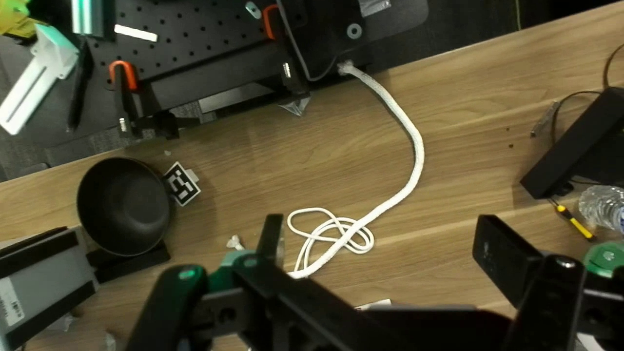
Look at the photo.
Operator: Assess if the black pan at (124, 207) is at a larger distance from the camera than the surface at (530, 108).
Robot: Yes
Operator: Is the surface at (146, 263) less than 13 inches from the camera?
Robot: No
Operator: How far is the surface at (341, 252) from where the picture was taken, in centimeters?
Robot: 65.3 centimeters
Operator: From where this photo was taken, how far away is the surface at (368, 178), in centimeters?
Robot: 62.4 centimeters
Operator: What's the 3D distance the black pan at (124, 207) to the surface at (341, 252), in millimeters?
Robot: 411 millimeters
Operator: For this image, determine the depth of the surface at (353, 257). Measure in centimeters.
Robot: 65.3 centimeters
